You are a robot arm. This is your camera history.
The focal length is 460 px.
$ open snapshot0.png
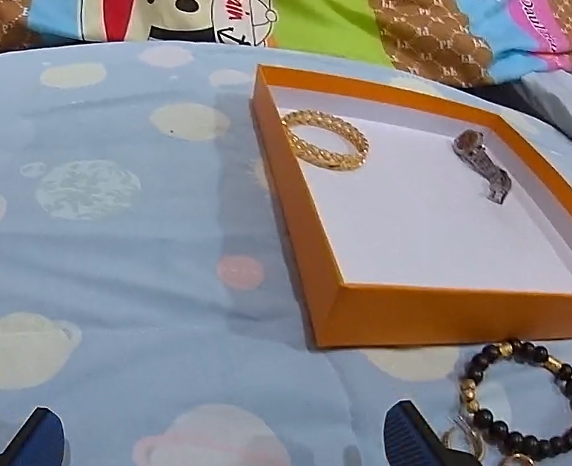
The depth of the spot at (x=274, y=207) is 223 millimeters.
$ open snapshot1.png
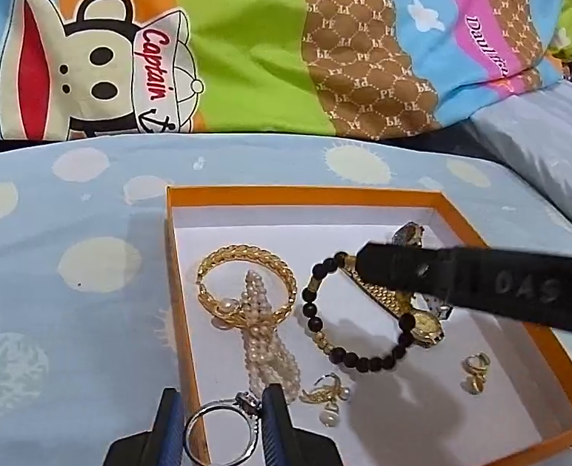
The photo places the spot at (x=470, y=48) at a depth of 619 millimeters.
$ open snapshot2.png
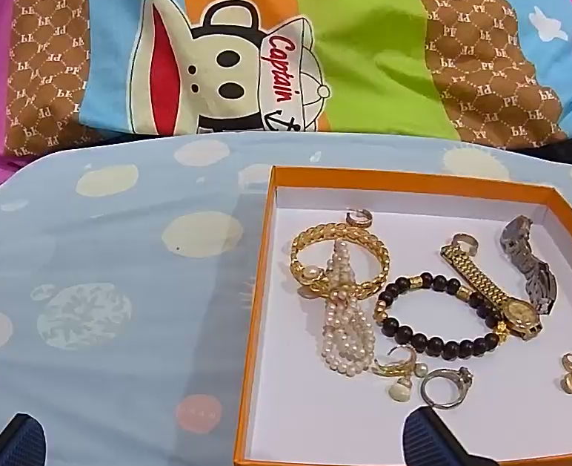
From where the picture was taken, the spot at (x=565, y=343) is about 207 millimeters away.
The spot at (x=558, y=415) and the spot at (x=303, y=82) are 416 millimeters apart.
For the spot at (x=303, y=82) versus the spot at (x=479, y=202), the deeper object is the spot at (x=303, y=82).
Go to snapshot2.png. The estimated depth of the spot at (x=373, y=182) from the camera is 296 millimeters.
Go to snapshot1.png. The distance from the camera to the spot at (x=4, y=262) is 236 millimeters.
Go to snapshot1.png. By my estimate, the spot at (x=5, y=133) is 375 millimeters from the camera.
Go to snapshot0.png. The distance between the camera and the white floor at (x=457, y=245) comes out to 235 millimeters.
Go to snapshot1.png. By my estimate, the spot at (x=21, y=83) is 375 millimeters from the camera.
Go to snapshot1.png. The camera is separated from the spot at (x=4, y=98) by 371 millimeters.
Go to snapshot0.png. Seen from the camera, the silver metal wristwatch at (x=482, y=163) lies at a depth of 311 millimeters.
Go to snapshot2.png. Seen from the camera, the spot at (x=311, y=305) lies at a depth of 229 millimeters.
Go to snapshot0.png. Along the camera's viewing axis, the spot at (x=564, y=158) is 415 millimeters out.
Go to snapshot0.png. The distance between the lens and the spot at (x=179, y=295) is 169 millimeters.
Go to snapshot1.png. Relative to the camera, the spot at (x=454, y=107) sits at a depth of 534 millimeters.
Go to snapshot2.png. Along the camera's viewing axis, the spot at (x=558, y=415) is 170 millimeters out.
